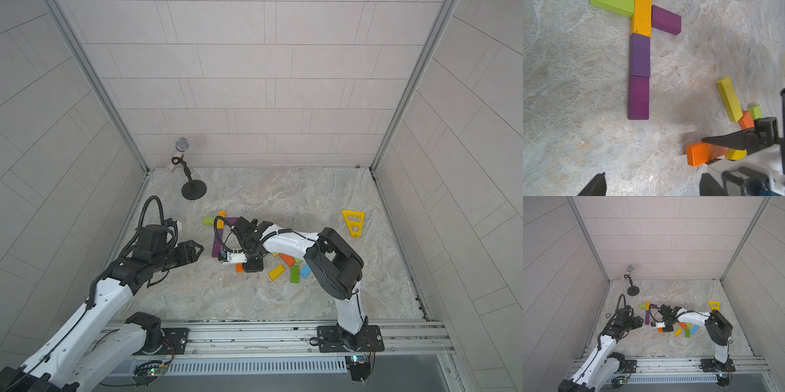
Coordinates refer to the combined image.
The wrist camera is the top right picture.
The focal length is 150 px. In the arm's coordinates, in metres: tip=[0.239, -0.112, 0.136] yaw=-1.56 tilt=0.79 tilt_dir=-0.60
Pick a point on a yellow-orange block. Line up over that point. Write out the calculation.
Yellow-orange block: at (641, 4)
Going straight down, the gripper lands at: (607, 146)
Gap right in the image ≈ 0.038 m
Gap up in the image ≈ 0.195 m
Image right, in the arm's axes = (cos(yaw), sin(yaw)) = (cos(-1.56), sin(-1.56)) = (0.011, -1.000)
Image up, in the arm's axes = (-sin(yaw), cos(yaw)) = (1.000, 0.011)
Move = gap right * image right + gap up * image up = 0.038 * (0.011, -1.000) + 0.195 * (1.000, 0.011) = (0.195, -0.036) m
Goal = tip + move = (0.239, -0.112) + (0.195, -0.036) = (0.434, -0.148) m
Length of the move = sqrt(0.195^2 + (-0.036)^2) = 0.198 m
Lined up to begin with (within 0.02 m)? 0.198 >= 0.02, so no
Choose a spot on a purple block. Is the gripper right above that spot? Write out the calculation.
Purple block: at (665, 19)
Going straight down, the gripper lands at: (607, 146)
Gap right in the image ≈ 0.082 m
Gap up in the image ≈ 0.185 m
Image right, in the arm's axes = (cos(yaw), sin(yaw)) = (cos(-1.56), sin(-1.56)) = (0.011, -1.000)
Image up, in the arm's axes = (-sin(yaw), cos(yaw)) = (1.000, 0.011)
Move = gap right * image right + gap up * image up = 0.082 * (0.011, -1.000) + 0.185 * (1.000, 0.011) = (0.186, -0.080) m
Goal = tip + move = (0.239, -0.112) + (0.186, -0.080) = (0.425, -0.192) m
Length of the move = sqrt(0.186^2 + (-0.080)^2) = 0.202 m
Lined up (within 0.02 m)? 0.202 >= 0.02, so no
